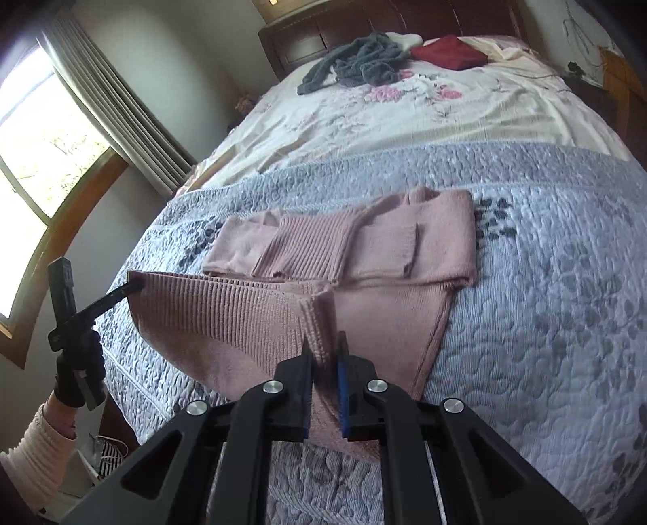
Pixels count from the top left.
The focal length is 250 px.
Find the real distance, not the image one, between pixel (489, 190) and pixel (181, 114).
Answer: 181.9 cm
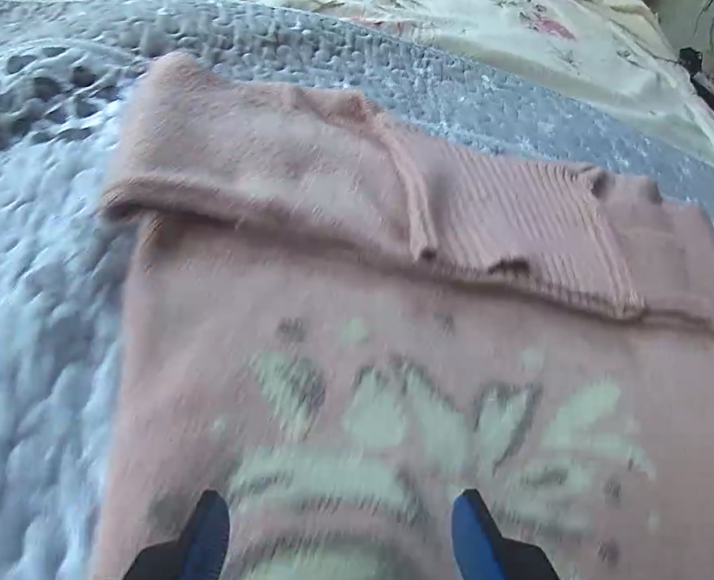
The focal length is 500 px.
Find the real distance, not the image one, between the pink knitted sweater at (418, 353) and pixel (9, 430).
Answer: 18.2 cm
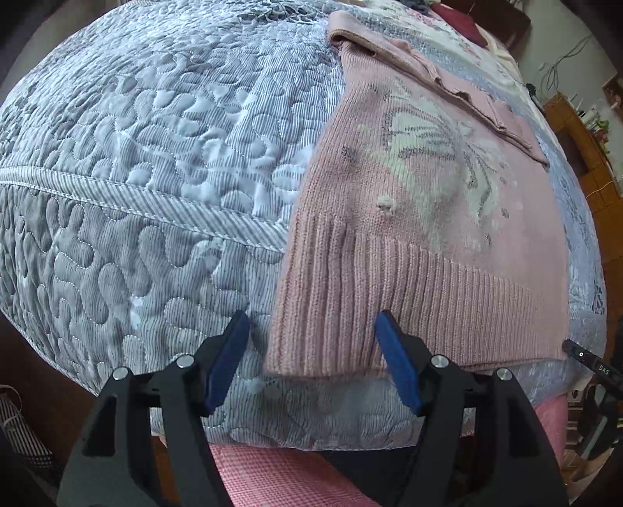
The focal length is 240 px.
Find the real distance, not the image one, between the small pink knitted sweater at (421, 218) and the grey-blue quilted bedspread at (155, 164).
Answer: 17.2 cm
